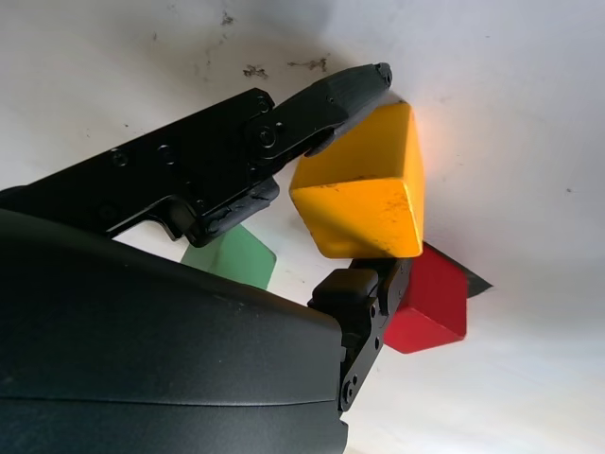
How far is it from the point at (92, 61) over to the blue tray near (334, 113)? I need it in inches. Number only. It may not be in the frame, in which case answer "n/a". n/a
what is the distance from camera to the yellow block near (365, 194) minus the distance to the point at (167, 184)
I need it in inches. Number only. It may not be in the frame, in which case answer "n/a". 2.4
